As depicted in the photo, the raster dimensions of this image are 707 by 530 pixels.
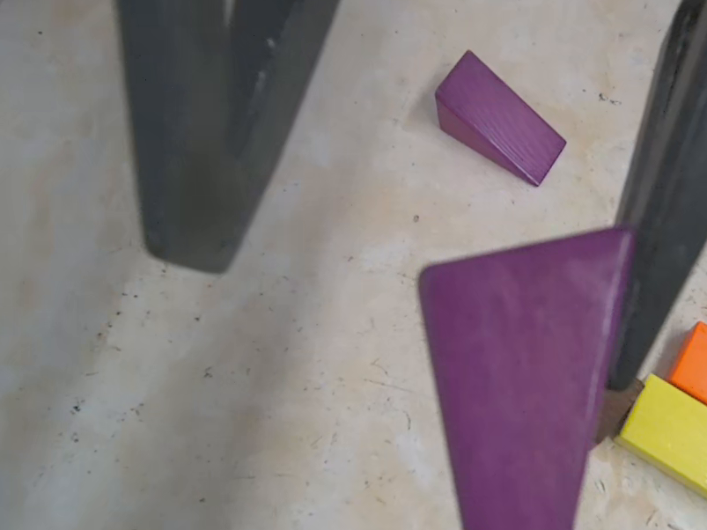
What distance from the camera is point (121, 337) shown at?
283 mm

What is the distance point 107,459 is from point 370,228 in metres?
0.137

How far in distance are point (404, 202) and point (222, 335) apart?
0.319 ft

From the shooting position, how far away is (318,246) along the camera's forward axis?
28.1cm

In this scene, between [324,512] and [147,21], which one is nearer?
[147,21]

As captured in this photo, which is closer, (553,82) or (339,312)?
(339,312)

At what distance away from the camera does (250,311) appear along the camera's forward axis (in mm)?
276

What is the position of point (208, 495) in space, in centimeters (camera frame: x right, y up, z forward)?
(-5.4, -8.6, 25.1)

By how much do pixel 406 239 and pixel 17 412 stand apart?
17.2cm

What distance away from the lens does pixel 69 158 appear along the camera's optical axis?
32.2 centimetres

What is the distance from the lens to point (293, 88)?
4.27 inches

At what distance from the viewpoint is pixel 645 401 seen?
0.696 ft

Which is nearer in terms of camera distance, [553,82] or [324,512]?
[324,512]

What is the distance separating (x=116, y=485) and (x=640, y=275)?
24.5cm

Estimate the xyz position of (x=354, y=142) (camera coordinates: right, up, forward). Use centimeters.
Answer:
(0.4, 5.5, 29.7)

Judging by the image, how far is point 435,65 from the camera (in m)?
0.306

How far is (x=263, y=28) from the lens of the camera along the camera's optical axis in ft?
0.338
